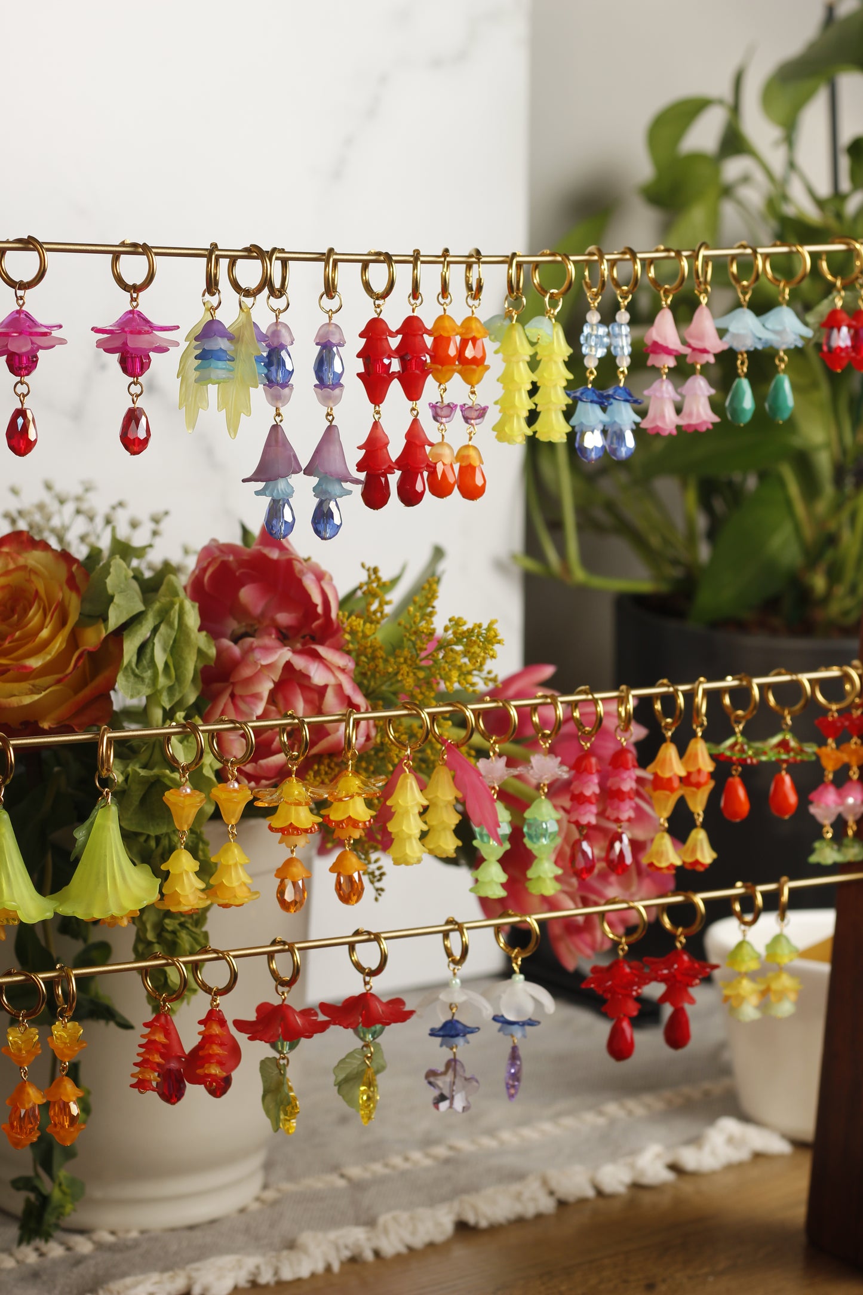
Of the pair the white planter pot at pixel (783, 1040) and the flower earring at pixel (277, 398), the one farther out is the white planter pot.
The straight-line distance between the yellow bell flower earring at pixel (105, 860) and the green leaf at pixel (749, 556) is 19.1 inches.
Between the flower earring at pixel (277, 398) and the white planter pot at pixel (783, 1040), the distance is 13.5 inches.
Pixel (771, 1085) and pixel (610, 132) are 21.5 inches apart.
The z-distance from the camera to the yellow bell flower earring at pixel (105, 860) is 23.4 inches.
